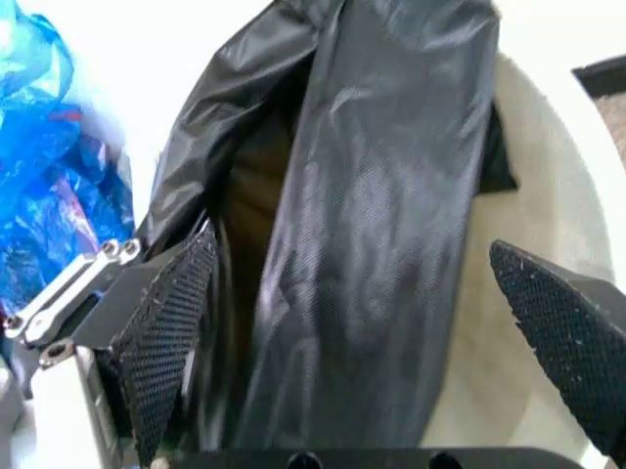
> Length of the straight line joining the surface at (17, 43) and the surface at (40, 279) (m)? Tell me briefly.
About 0.261 m.
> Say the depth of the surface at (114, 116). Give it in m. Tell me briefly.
0.591 m.
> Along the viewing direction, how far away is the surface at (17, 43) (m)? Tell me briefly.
Maybe 0.439 m.
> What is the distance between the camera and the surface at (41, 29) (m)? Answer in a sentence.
The surface at (41, 29) sits about 0.454 m away.
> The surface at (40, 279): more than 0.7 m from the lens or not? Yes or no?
no
